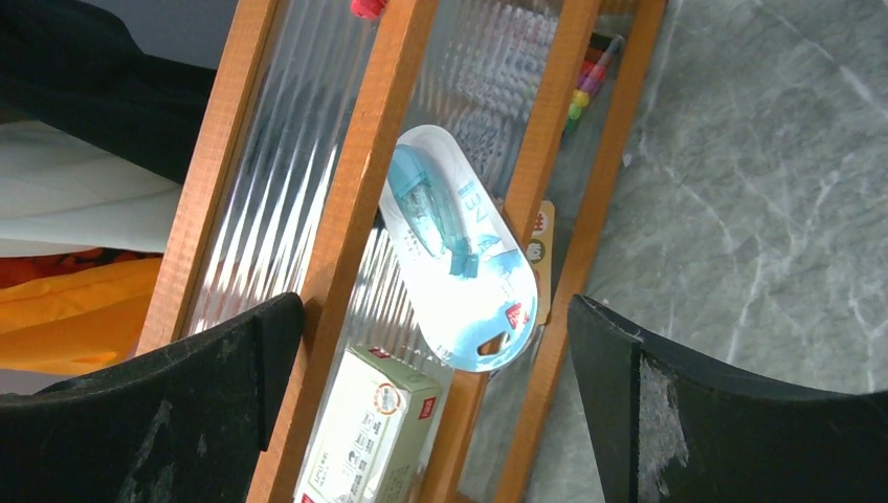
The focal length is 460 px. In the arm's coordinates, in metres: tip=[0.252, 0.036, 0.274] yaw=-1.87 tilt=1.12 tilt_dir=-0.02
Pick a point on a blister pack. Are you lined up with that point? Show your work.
Blister pack: pixel (462, 253)
Where the gripper would land if lowered straight down: (541, 316)
Gap right in the picture ≈ -0.046 m
Gap up in the picture ≈ 0.037 m
Picture right, in the arm's axes = (cos(yaw), sin(yaw)) = (cos(-1.87), sin(-1.87)) = (-0.295, -0.956)
Picture up, in the arm's axes = (-sin(yaw), cos(yaw)) = (0.956, -0.295)
Move = gap right * picture right + gap up * picture up = -0.046 * (-0.295, -0.956) + 0.037 * (0.956, -0.295) = (0.049, 0.033) m
Target = tip + move = (0.252, 0.036) + (0.049, 0.033) = (0.301, 0.069) m
Length of the move = sqrt(0.049^2 + 0.033^2) = 0.059 m
Lined up (within 0.02 m)? 0.059 >= 0.02, so no
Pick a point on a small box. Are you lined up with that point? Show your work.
Small box: pixel (368, 430)
Where the gripper would land if lowered straight down: (541, 316)
Gap right in the picture ≈ -0.096 m
Gap up in the picture ≈ -0.063 m
Picture right, in the arm's axes = (cos(yaw), sin(yaw)) = (cos(-1.87), sin(-1.87)) = (-0.295, -0.956)
Picture up, in the arm's axes = (-sin(yaw), cos(yaw)) = (0.956, -0.295)
Move = gap right * picture right + gap up * picture up = -0.096 * (-0.295, -0.956) + (-0.063) * (0.956, -0.295) = (-0.032, 0.110) m
Target = tip + move = (0.252, 0.036) + (-0.032, 0.110) = (0.220, 0.146) m
Length of the move = sqrt((-0.032)^2 + 0.110^2) = 0.115 m
Lined up (within 0.02 m)? 0.115 >= 0.02, so no
